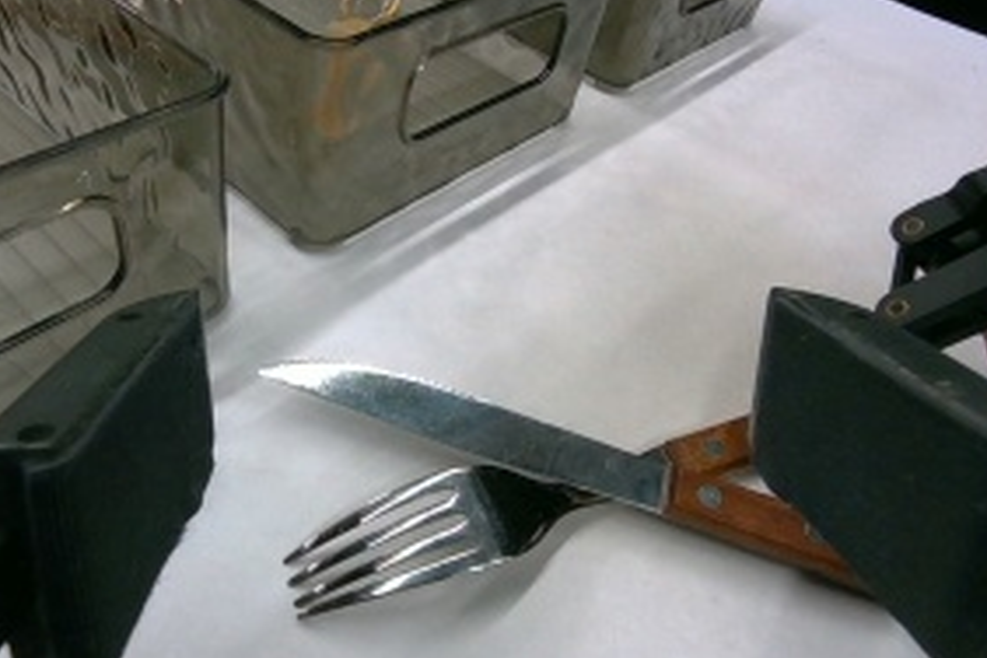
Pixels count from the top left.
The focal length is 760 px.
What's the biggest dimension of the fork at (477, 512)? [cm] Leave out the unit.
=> 6.6
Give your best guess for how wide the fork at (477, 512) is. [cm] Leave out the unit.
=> 2.2
